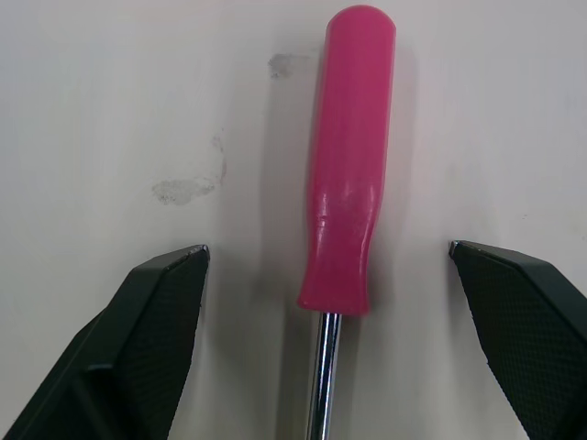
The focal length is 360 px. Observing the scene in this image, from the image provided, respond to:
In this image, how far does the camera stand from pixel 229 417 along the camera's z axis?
94 millimetres

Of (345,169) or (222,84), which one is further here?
(222,84)

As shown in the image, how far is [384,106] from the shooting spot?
0.313 feet

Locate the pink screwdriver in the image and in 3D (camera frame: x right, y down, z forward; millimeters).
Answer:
[348, 156], at (13, -16, 91)

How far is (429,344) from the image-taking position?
0.096m

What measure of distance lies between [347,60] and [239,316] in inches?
2.94

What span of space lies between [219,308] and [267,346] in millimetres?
17

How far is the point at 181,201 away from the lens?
0.347 ft

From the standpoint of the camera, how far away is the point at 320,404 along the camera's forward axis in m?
0.092

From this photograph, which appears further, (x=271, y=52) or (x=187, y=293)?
(x=271, y=52)

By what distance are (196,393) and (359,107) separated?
0.087 m

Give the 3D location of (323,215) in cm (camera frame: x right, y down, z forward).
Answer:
(0.7, -0.1, 9.0)

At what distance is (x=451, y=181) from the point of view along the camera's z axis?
0.102 metres

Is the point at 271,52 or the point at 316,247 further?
the point at 271,52

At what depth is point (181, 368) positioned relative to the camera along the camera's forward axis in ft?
0.253

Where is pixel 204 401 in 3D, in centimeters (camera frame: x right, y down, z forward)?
(-2.5, 4.8, 9.5)

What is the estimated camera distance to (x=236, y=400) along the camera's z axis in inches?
3.73

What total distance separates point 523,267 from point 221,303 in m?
0.074
